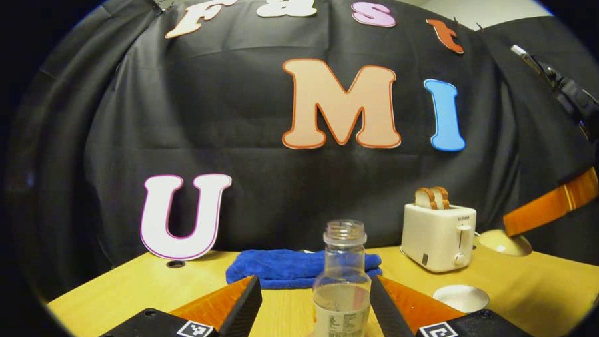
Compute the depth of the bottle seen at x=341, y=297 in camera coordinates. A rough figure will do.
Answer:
14 cm
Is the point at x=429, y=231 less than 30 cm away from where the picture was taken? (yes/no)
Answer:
No
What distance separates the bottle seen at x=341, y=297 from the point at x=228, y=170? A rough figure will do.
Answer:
50 cm
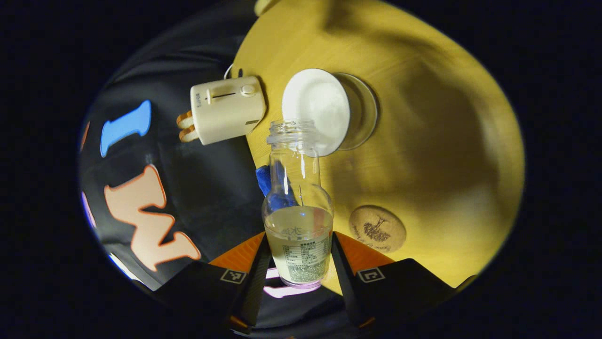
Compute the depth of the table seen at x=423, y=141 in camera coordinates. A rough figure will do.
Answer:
10 cm
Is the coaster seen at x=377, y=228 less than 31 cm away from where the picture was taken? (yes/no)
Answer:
Yes
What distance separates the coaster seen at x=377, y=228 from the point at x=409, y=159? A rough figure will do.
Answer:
12 cm
